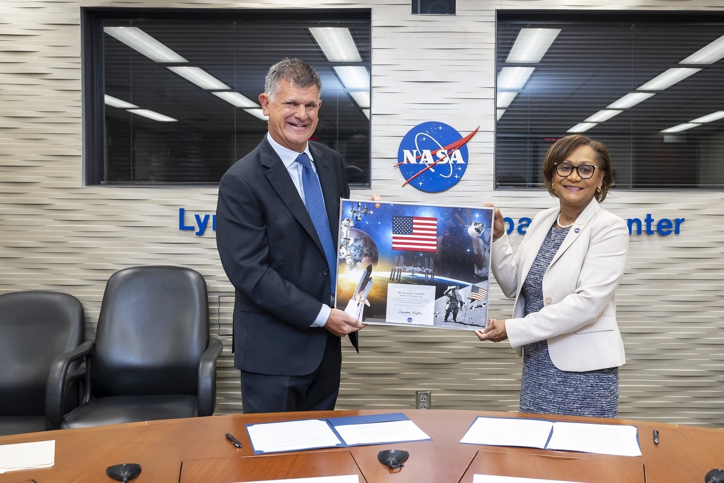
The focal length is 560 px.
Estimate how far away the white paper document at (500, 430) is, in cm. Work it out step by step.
Endpoints: (467, 429), (549, 435)
Real size ≈ 27.9 cm
Apparent size = √((549 - 467)² + (435 - 429)²) = 82 px
Depth = focal length × real size / apparent size = 560 × 27.9 / 82 = 190.5 cm
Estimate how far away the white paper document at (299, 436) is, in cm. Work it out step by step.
Endpoints: (250, 440), (334, 433)
Real size ≈ 27.8 cm
Apparent size = √((334 - 250)² + (440 - 433)²) = 84 px
Depth = focal length × real size / apparent size = 560 × 27.8 / 84 = 185.3 cm
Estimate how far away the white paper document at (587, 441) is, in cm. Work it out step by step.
Endpoints: (551, 436), (638, 441)
Real size ≈ 28.7 cm
Apparent size = √((638 - 551)² + (441 - 436)²) = 87 px
Depth = focal length × real size / apparent size = 560 × 28.7 / 87 = 184.7 cm
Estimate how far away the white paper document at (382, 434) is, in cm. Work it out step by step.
Endpoints: (334, 426), (430, 439)
Real size ≈ 32.5 cm
Apparent size = √((430 - 334)² + (439 - 426)²) = 97 px
Depth = focal length × real size / apparent size = 560 × 32.5 / 97 = 187.6 cm
